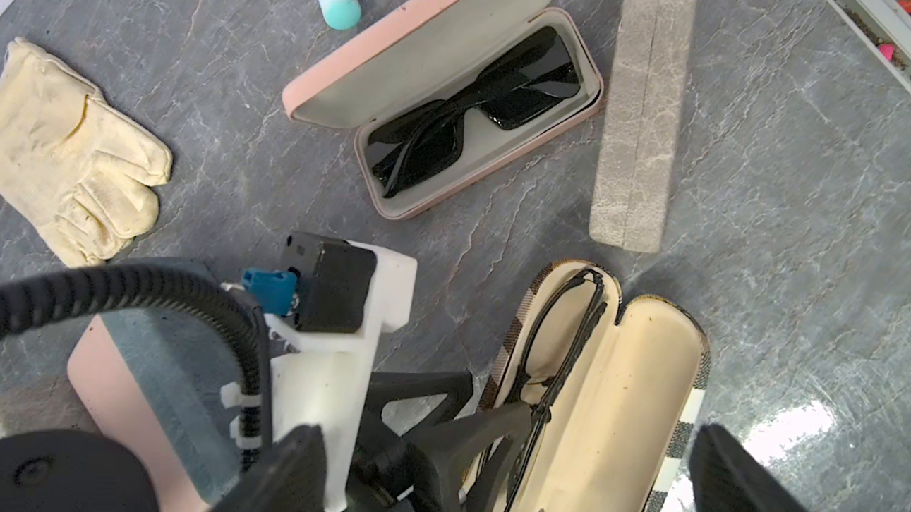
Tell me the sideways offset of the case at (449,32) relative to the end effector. left 3.0 centimetres
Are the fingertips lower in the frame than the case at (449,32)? yes
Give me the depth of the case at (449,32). approximately 26.2 centimetres
